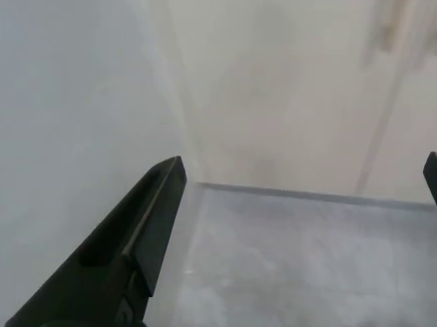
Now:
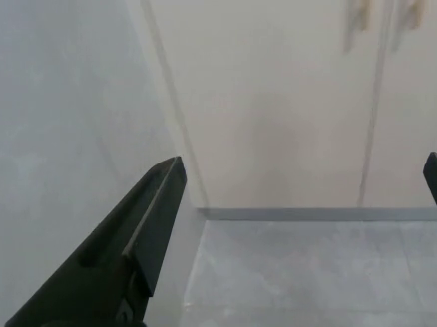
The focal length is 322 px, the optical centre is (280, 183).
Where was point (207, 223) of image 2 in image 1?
[207, 193]
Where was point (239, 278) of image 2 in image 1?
[237, 251]
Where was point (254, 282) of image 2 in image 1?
[251, 256]
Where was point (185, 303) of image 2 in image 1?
[186, 271]
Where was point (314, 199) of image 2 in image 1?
[314, 186]
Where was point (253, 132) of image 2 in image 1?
[260, 125]
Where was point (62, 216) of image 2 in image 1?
[78, 236]
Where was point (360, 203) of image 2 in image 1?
[359, 193]
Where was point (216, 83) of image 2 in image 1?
[224, 78]
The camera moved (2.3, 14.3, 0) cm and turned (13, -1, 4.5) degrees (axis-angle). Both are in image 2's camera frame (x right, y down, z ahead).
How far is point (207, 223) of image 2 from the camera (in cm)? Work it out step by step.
In image 1: (207, 193)
Lens distortion: small
Without the rotation = (207, 193) rotated by (-13, 1, -4.5) degrees = (214, 273)
Shift in y = 273 − 223 = 50 px
Pixels from centre = 273 − 183 = 90 px
Depth = (focal length × move down − pixels from centre × move ahead) / shift = (322 × 14.3 − 90 × 0) / 50 = (4604.6 − 0) / 50 = 4604.6 / 50 = 92.1 cm
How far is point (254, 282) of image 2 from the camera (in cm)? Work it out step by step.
In image 1: (251, 256)
Lens distortion: small
Without the rotation = (251, 256) rotated by (-13, 1, -4.5) degrees = (264, 340)
Shift in y = 340 − 282 = 58 px
Pixels from centre = 340 − 183 = 157 px
Depth = (focal length × move down − pixels from centre × move ahead) / shift = (322 × 14.3 − 157 × 0) / 58 = (4604.6 − 0) / 58 = 4604.6 / 58 = 79.4 cm
